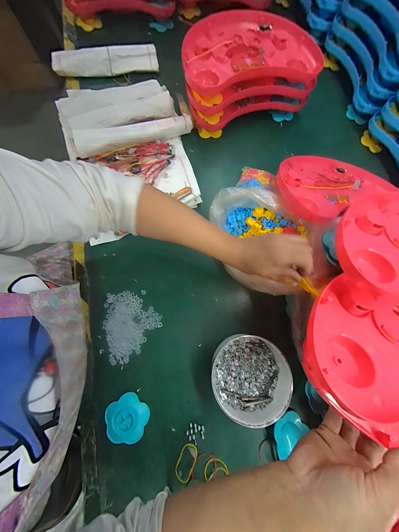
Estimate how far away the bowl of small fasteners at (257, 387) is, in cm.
32.5
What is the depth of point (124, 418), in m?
0.319
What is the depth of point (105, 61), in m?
0.484
